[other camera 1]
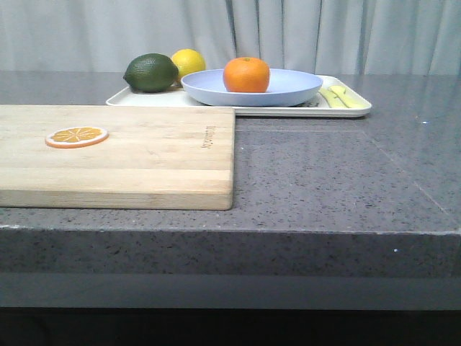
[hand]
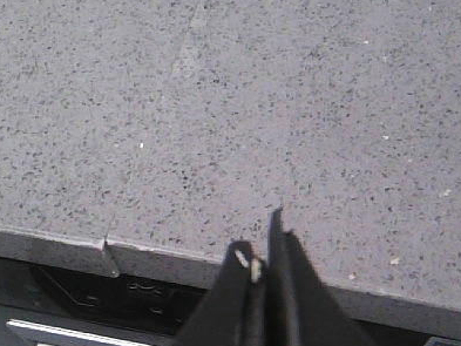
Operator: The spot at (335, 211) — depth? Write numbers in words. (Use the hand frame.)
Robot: twenty-nine centimetres
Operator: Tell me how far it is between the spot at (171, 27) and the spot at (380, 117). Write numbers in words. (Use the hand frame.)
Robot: fourteen centimetres
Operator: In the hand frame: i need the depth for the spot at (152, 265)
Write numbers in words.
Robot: thirty centimetres
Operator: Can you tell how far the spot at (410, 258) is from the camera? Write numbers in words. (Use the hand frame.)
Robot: twenty-eight centimetres
